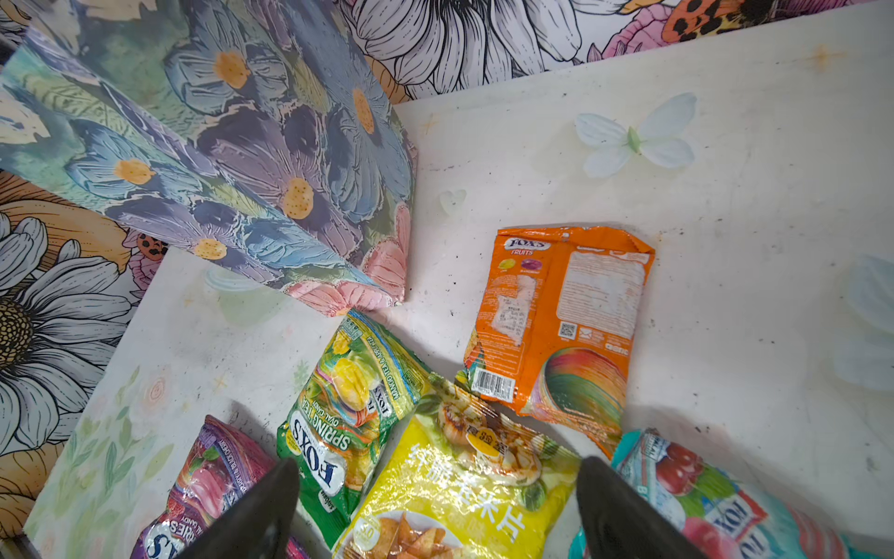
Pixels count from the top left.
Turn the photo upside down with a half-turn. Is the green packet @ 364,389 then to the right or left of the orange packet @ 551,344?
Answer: right
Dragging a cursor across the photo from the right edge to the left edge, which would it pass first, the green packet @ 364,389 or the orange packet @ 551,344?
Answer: the orange packet
